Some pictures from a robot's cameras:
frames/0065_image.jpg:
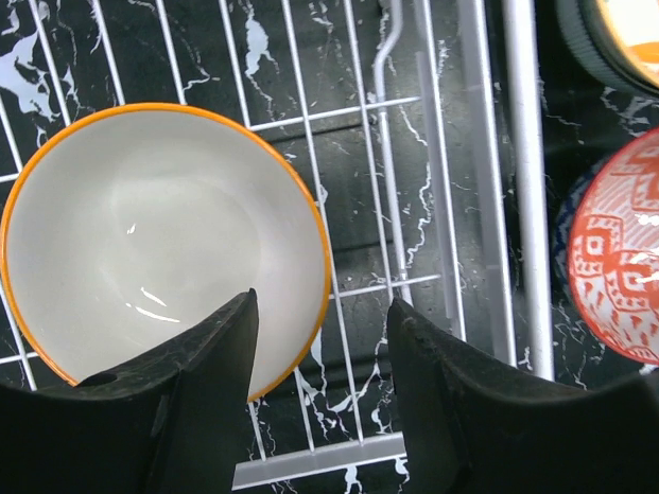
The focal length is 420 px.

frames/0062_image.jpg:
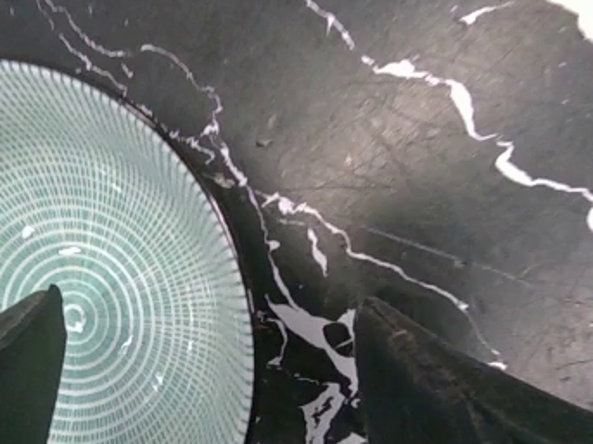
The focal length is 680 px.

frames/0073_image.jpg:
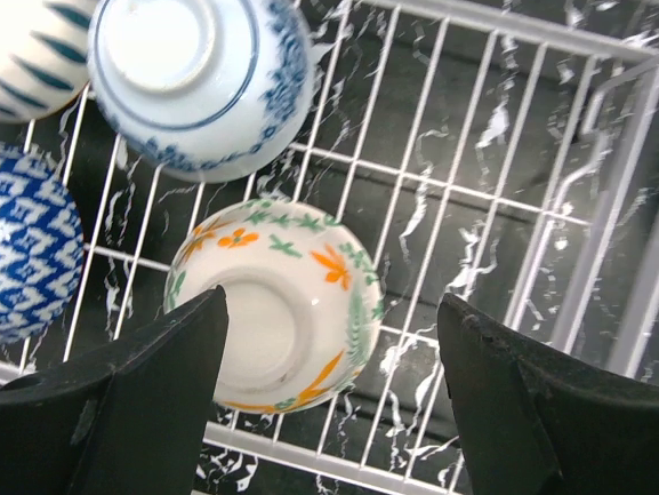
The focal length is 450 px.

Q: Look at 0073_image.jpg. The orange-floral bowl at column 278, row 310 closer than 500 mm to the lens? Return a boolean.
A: True
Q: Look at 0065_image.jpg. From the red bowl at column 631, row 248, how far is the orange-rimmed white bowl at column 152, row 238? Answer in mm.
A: 204 mm.
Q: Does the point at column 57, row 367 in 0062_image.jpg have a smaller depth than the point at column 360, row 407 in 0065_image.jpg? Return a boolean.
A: True
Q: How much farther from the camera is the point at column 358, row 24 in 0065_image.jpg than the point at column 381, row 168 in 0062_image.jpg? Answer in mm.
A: 49 mm.
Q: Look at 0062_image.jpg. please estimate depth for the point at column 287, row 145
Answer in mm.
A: 174 mm.
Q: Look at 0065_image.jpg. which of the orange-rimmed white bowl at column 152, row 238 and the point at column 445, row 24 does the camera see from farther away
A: The point at column 445, row 24.
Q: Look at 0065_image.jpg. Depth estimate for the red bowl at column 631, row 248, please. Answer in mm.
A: 175 mm.
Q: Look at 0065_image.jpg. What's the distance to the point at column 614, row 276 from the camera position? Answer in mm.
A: 181 mm.
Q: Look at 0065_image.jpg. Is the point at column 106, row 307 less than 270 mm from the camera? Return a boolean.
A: True
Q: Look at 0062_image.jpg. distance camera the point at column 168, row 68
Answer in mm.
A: 178 mm.
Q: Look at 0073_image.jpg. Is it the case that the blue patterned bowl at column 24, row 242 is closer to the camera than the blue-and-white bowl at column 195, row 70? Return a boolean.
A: False
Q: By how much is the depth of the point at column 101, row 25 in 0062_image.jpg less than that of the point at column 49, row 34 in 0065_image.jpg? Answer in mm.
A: 34 mm.
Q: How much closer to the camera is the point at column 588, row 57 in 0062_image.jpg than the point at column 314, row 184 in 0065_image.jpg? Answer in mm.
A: 70 mm.
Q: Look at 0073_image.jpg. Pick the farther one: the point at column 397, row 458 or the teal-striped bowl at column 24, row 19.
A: The point at column 397, row 458.
